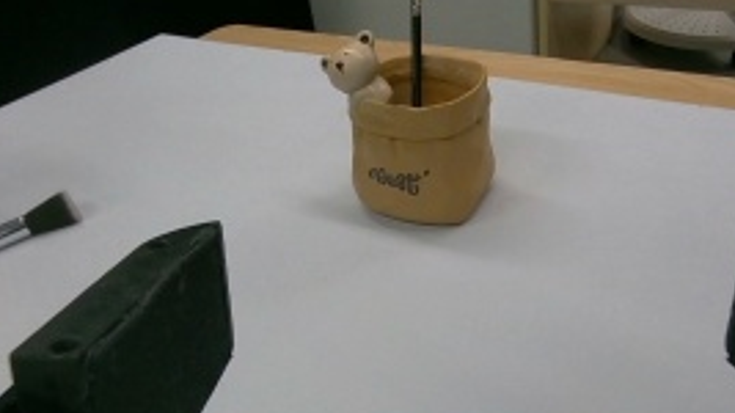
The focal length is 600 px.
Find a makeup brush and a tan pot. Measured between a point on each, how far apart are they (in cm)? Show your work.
Makeup brush: pixel (56, 213), depth ≈ 38.9 cm
Tan pot: pixel (425, 161), depth ≈ 31.5 cm
Gap across the image ≈ 24.3 cm
Depth gap = 38.9 - 31.5 = 7.4 cm
Distance = √(gap across the image² + depth gap²) = √(24.3² + 7.4²) = 25.4 cm
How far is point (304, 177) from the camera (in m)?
0.407
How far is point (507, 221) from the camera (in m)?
0.340
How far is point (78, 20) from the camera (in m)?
1.366
